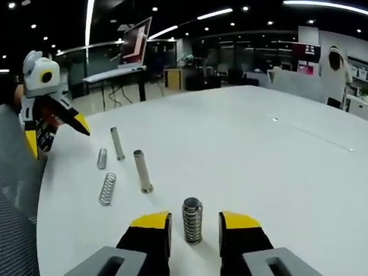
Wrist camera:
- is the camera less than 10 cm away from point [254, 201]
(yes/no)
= no
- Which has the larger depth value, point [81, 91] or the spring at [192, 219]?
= point [81, 91]
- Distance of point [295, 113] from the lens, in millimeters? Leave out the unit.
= 487
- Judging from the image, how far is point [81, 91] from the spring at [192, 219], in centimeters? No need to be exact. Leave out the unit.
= 561
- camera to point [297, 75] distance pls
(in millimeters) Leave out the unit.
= 851
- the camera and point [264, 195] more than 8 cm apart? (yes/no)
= yes
